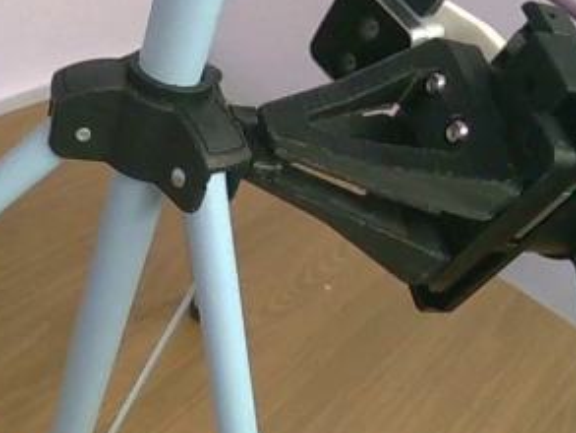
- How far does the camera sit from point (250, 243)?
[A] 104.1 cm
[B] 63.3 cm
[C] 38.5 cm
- B
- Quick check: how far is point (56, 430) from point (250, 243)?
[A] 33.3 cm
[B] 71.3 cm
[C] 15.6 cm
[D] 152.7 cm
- A
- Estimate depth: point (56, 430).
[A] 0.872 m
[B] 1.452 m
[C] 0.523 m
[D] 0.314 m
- D
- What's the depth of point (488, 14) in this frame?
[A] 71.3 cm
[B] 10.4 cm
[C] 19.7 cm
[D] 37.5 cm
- A
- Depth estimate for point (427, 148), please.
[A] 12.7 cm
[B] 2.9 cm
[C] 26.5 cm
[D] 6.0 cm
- C
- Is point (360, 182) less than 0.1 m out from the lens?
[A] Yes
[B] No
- B
